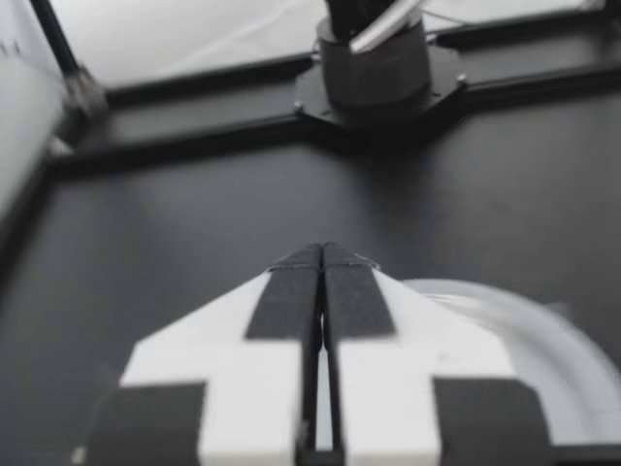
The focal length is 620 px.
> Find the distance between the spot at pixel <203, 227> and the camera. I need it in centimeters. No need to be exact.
62cm
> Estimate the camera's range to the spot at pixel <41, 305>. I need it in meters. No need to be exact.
0.58m
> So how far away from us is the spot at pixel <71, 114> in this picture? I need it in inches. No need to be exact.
34in
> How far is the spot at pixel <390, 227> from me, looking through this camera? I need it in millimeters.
554mm
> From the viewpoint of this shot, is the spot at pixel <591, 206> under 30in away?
Yes
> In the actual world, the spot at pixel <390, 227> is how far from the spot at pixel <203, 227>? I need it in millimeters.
191mm
